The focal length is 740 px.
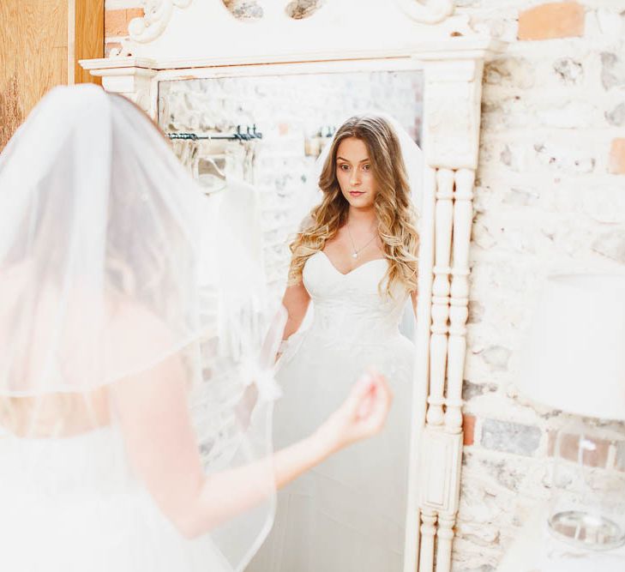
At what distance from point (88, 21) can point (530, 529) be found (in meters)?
1.84

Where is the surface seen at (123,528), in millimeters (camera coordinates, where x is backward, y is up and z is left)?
(-1371, -451, 351)

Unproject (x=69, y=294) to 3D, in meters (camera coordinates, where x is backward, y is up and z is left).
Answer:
(-1.27, -0.01, 0.42)

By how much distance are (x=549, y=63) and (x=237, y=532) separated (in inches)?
48.1

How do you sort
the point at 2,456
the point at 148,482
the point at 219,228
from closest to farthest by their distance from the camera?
the point at 148,482
the point at 2,456
the point at 219,228

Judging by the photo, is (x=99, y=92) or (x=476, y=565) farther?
(x=476, y=565)

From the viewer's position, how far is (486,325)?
1742 millimetres

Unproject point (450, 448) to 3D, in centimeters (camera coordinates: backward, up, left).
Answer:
(-176, -39, -33)

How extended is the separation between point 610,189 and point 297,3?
0.89 m

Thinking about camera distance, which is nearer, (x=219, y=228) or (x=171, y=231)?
(x=171, y=231)

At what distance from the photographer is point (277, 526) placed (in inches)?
79.5

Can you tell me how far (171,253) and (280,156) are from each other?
0.62m

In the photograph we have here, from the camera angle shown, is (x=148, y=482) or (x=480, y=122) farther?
(x=480, y=122)

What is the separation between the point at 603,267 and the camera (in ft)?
5.32

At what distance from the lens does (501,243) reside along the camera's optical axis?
1.71m

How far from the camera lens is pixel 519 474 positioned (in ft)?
5.74

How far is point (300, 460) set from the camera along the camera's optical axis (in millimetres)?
1309

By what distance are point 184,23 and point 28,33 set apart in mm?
656

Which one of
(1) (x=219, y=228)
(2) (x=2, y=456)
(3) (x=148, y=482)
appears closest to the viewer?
(3) (x=148, y=482)

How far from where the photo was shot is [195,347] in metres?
1.37

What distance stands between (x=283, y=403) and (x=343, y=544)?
404 millimetres

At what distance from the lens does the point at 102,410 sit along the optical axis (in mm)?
1309

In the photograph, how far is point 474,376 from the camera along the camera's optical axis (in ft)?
5.80
